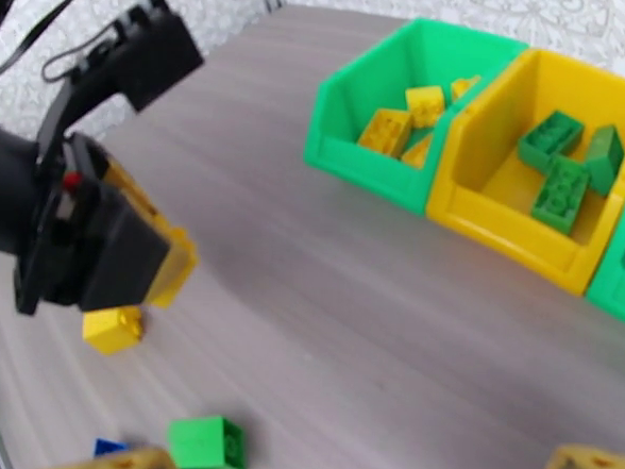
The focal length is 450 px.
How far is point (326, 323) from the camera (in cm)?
30.2
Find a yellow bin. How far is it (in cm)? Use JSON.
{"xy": [478, 144], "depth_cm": 30.0}
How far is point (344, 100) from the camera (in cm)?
35.5
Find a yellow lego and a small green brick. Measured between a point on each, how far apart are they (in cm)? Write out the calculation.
Yellow lego: at (425, 101), depth ≈ 37.5 cm
Small green brick: at (605, 152), depth ≈ 28.8 cm
Gap in the image plane ≈ 13.9 cm
Depth gap = 37.5 - 28.8 = 8.7 cm
Total distance = √(gap in the image plane² + depth gap²) = √(13.9² + 8.7²) = 16.4 cm
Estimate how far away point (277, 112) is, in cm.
46.0
